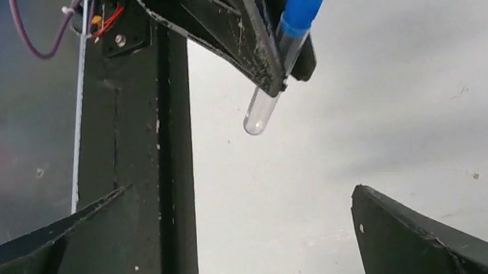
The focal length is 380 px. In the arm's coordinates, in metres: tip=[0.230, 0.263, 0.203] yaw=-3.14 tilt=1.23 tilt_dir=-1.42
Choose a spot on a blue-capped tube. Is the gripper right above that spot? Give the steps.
Blue-capped tube: pixel (304, 4)
Going straight down, the gripper lands at: (334, 235)
Gap right in the image ≈ 0.032 m (measured parallel to the ground, though from here the point appears left of the landing spot)
Gap up in the image ≈ 0.067 m
Image right, in the arm's axes = (cos(yaw), sin(yaw)) = (cos(-3.14), sin(-3.14)) = (-1.000, -0.002)
Image up, in the arm's axes = (-sin(yaw), cos(yaw)) = (0.002, -1.000)
Move = gap right × image right + gap up × image up = 0.032 × (-1.000, -0.002) + 0.067 × (0.002, -1.000) = (-0.032, -0.067) m
Goal = tip + move = (0.230, 0.263) + (-0.032, -0.067) = (0.198, 0.196) m
Distance to move = √((-0.032)² + (-0.067)²) = 0.074 m
Lined up (within 0.02 m)? 0.074 ≥ 0.02, so no
